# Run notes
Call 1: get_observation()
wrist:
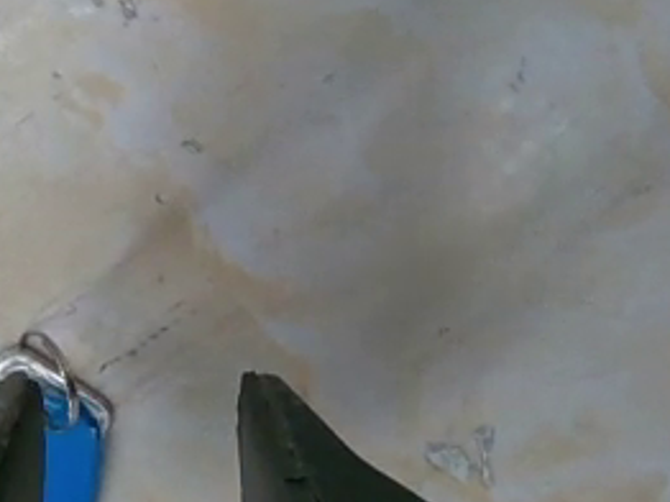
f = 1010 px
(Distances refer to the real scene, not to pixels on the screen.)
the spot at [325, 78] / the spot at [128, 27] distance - 3 cm
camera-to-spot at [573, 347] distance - 16 cm
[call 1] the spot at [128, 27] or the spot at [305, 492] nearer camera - the spot at [305, 492]
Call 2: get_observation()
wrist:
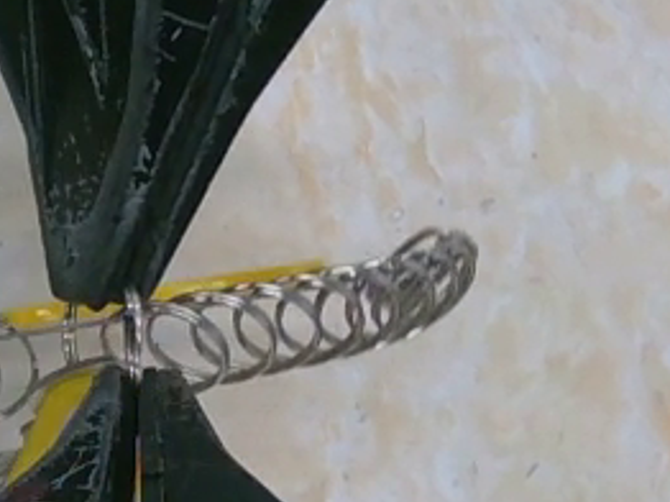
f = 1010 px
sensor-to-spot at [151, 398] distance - 13 cm
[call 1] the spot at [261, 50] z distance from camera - 14 cm
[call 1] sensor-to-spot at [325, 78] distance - 14 cm
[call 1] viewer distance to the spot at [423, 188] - 15 cm
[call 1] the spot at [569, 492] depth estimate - 17 cm
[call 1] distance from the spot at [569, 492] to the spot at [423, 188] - 6 cm
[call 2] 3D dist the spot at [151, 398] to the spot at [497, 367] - 29 cm
